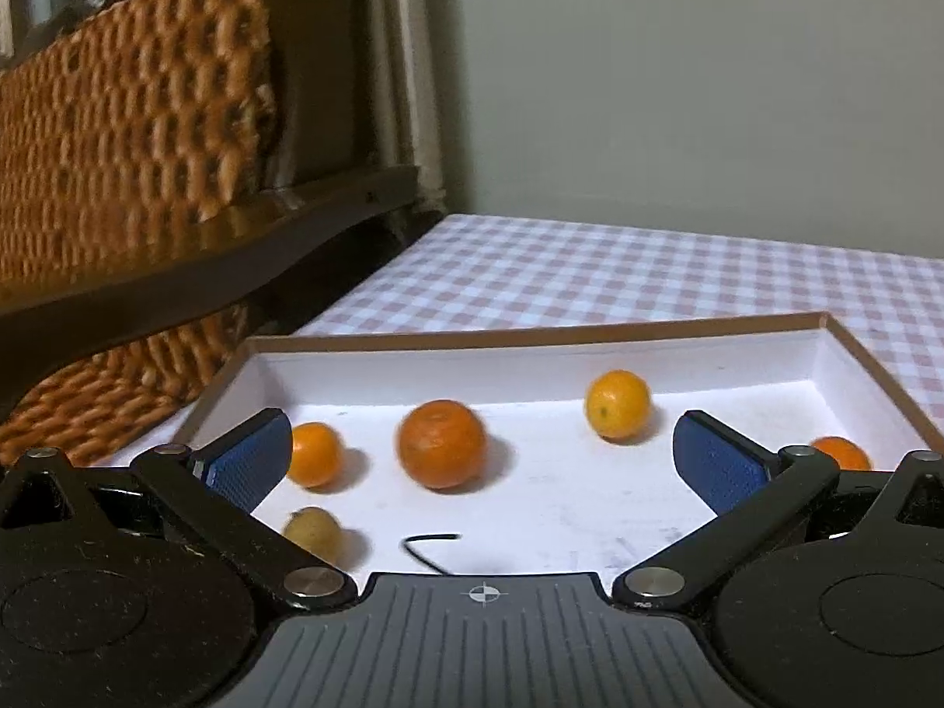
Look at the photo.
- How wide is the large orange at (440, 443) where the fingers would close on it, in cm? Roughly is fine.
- 4 centimeters
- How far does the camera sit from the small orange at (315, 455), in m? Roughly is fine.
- 0.25 meters
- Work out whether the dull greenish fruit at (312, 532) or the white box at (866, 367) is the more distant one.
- The white box
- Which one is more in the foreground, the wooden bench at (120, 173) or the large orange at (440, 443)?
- The large orange
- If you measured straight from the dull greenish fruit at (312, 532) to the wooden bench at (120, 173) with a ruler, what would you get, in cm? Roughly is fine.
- 63 centimeters
